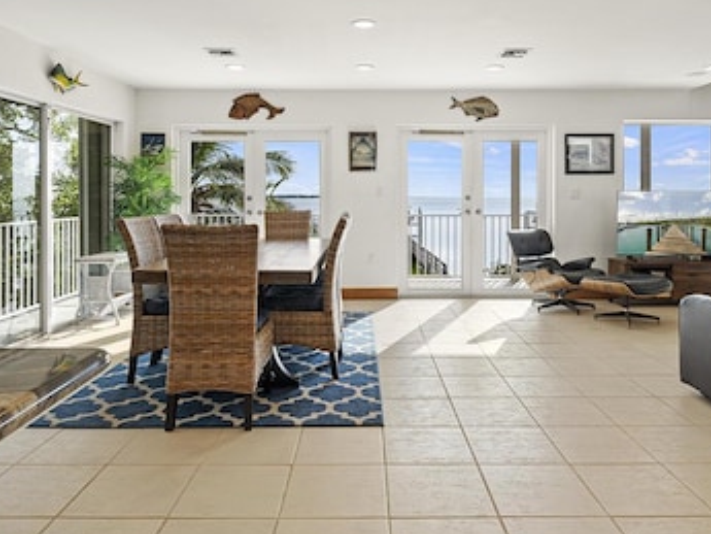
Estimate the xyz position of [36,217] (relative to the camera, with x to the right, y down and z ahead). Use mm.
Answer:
(-2534, -413, 4865)

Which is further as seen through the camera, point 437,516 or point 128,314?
point 128,314

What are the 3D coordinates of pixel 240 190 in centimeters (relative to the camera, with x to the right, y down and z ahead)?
(-125, -85, 656)

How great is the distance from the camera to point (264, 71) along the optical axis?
211 inches

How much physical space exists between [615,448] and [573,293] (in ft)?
9.93

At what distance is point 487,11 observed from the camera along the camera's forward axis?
3619 millimetres

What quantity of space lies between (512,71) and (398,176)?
5.52ft

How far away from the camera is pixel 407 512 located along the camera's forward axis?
2.18 meters

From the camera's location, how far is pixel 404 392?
346 centimetres

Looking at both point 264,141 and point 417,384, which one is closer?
point 417,384

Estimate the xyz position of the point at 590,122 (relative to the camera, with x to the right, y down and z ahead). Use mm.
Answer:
(2548, -1569, 6255)

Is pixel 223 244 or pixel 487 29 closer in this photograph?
pixel 223 244

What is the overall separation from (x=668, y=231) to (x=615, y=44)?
236cm

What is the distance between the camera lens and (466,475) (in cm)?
246

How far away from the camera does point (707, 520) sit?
2090 mm

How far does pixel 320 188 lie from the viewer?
6506 mm

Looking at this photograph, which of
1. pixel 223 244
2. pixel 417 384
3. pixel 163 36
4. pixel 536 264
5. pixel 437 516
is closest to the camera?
pixel 437 516

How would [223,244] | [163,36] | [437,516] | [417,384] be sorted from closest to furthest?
[437,516], [223,244], [417,384], [163,36]

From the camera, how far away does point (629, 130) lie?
638cm

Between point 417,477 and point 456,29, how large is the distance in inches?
117

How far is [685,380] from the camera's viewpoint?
336 cm

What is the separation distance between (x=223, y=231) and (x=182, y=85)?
395cm

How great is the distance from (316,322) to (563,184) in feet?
13.0
